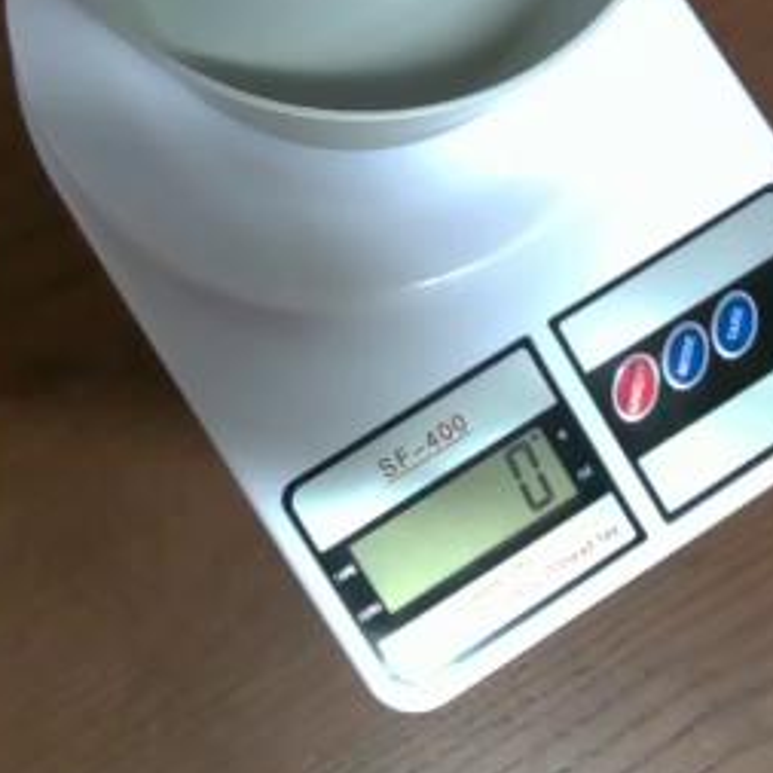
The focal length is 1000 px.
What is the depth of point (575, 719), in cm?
24.1
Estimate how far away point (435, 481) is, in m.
0.226
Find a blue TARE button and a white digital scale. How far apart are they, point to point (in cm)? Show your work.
Blue TARE button: pixel (737, 319), depth: about 23.6 cm
White digital scale: pixel (517, 337), depth: about 22.9 cm
Gap across the image: about 5.3 cm
Depth gap = 23.6 - 22.9 = 0.7 cm
Total distance = sqrt(gap across the image^2 + depth gap^2) = sqrt(5.3^2 + 0.7^2) = 5.3 cm
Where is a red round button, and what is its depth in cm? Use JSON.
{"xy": [633, 386], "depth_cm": 23.2}
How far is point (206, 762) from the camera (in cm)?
23.4
